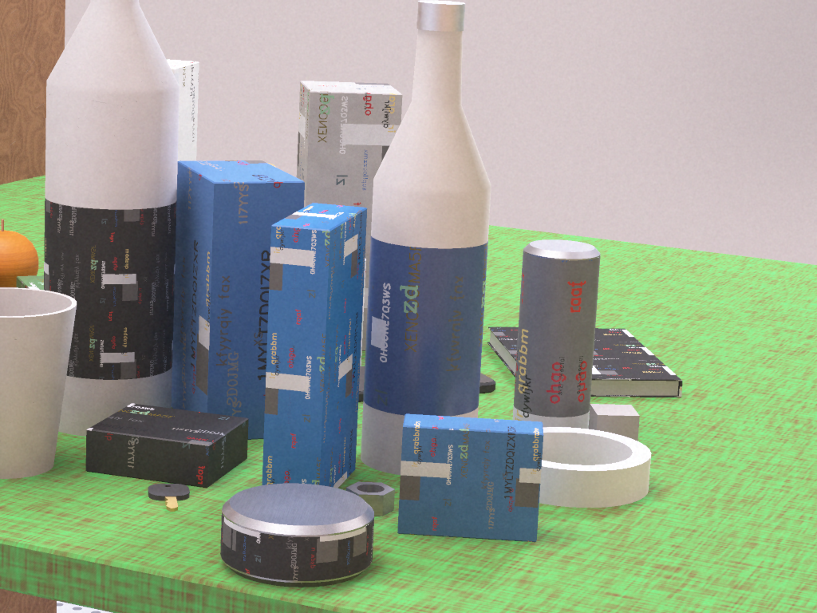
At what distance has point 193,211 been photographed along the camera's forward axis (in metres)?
1.411

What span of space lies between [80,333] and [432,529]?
0.301 meters

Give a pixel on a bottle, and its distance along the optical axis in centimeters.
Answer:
(426, 252), 131.6 centimeters

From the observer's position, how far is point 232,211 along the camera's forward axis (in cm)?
137.2

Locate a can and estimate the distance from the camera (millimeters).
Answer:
(556,333), 1422 millimeters

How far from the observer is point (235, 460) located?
1.345 meters

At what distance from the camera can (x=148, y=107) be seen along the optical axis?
1.362 m

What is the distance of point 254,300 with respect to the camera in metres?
1.391

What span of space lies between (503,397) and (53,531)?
1.479ft

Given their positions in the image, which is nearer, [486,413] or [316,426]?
[316,426]

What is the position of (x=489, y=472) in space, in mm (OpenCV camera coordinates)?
(47, 97, 1221)

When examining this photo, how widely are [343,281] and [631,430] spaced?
25.5 centimetres

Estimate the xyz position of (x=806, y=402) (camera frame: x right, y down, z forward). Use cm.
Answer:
(30.2, 7.3, 158.6)

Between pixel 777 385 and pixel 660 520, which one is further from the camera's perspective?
pixel 777 385

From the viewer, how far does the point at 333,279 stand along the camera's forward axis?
125.0 centimetres

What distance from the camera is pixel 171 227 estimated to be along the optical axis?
1.401 meters

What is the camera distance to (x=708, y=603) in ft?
3.747

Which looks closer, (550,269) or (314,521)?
(314,521)

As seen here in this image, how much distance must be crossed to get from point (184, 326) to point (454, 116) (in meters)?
0.257
